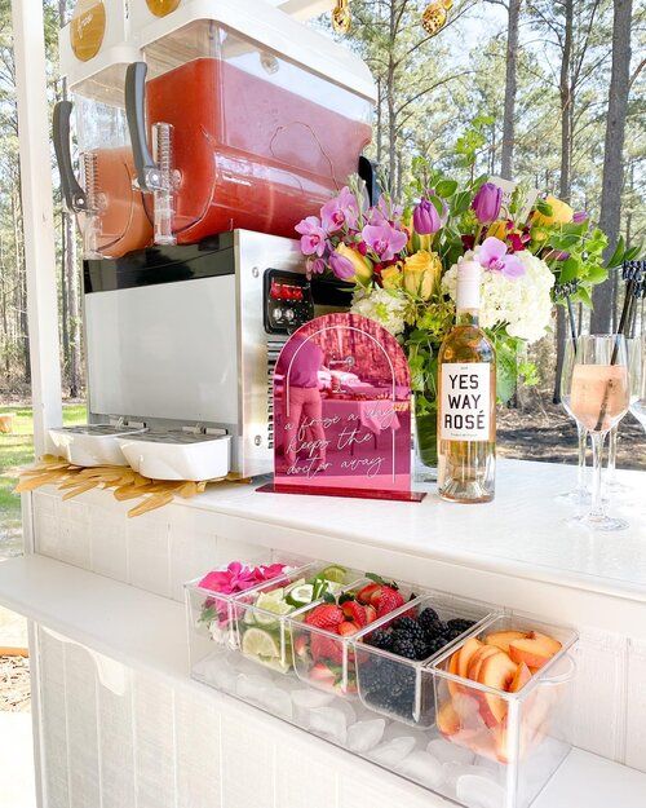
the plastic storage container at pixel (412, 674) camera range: 1.0m
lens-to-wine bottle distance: 1.2m
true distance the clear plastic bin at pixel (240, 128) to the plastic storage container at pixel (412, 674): 0.8m
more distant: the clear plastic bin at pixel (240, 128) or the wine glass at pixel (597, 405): The clear plastic bin
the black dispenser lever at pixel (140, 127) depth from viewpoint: 1.4m
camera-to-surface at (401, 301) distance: 1.4m
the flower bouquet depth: 1.4m
